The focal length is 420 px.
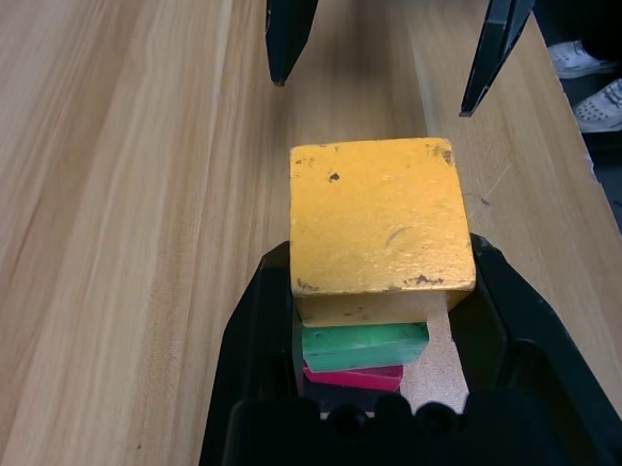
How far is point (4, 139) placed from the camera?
0.286m

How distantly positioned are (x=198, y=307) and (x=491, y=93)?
8.87 inches

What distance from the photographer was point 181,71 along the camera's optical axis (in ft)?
0.992

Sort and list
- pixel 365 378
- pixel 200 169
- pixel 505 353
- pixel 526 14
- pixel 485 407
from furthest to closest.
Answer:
pixel 200 169 → pixel 365 378 → pixel 526 14 → pixel 505 353 → pixel 485 407

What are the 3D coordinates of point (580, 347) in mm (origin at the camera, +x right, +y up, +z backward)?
(129, -54, -198)

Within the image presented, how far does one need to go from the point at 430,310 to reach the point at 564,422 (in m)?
0.041

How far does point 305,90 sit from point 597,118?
1.054 meters

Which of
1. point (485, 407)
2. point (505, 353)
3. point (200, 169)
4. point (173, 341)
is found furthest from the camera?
point (200, 169)

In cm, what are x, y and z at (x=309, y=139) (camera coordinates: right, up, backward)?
(0.0, 5.9, -26.7)

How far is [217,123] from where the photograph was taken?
10.96 inches

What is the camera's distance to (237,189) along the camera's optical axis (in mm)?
254

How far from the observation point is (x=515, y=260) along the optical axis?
0.724 feet

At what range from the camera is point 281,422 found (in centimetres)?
6.0

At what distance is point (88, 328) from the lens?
0.724ft

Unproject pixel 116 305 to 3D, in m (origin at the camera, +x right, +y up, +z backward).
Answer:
(-0.103, -0.039, -0.225)

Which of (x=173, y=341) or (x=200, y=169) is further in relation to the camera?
(x=200, y=169)

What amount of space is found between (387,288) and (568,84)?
1.331m

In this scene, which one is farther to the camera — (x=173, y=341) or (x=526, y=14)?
(x=173, y=341)

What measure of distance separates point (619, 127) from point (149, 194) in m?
1.203

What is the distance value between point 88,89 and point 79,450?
0.236m

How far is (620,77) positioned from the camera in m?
1.108

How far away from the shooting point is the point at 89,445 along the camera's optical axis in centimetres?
19.5
